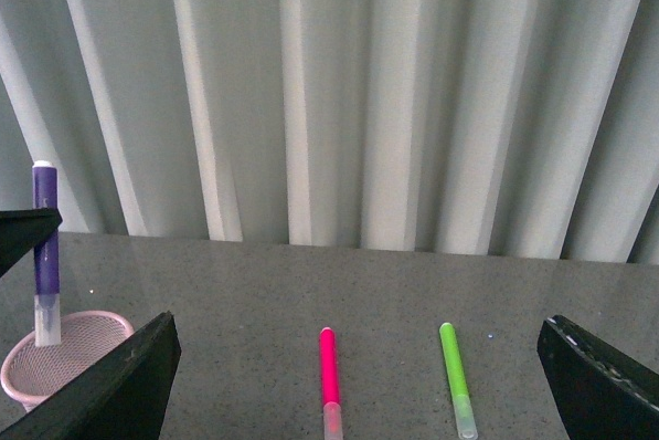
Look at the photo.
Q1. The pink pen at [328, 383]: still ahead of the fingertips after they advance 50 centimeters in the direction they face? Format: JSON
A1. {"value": false}

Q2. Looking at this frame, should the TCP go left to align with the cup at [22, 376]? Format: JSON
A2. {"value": true}

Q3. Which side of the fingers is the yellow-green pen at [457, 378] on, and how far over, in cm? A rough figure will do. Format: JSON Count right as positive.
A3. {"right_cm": 13}

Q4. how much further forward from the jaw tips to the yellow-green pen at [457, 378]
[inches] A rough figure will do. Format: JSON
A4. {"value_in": 8}

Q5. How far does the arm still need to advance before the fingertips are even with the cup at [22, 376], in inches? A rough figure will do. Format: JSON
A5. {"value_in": 6}

